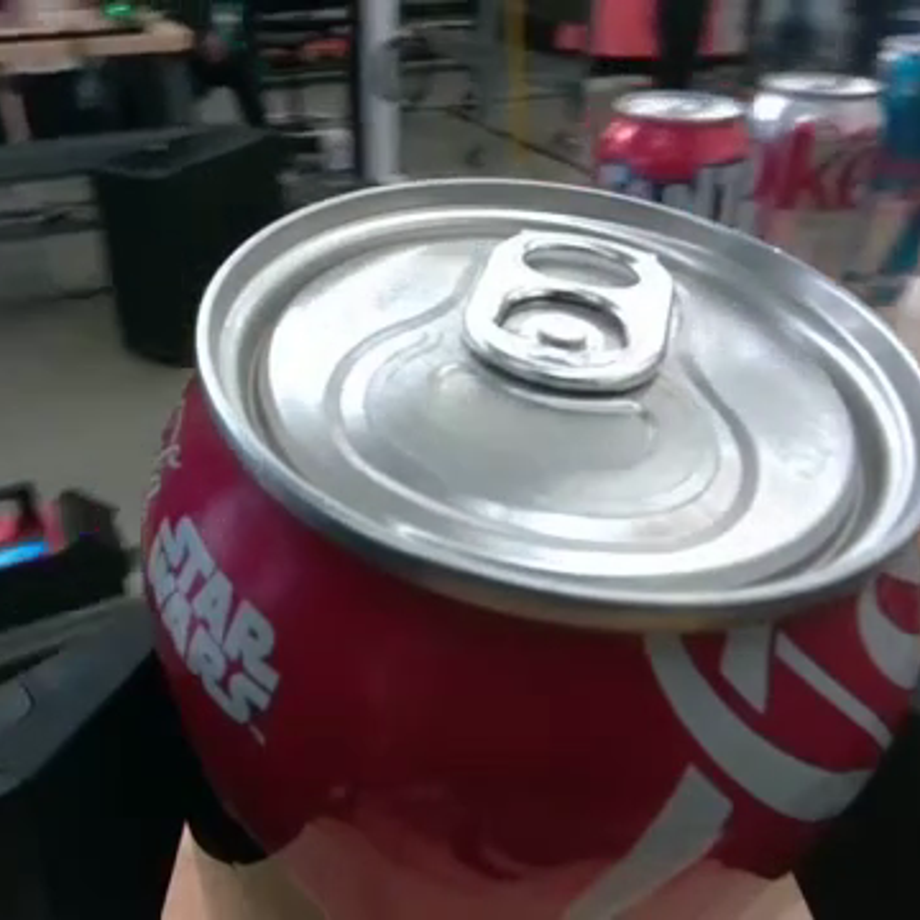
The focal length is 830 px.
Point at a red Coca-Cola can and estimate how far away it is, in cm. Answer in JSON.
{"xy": [548, 481], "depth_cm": 6.5}
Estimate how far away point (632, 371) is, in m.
0.07
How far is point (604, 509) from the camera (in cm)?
6.4
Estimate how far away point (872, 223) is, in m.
0.44
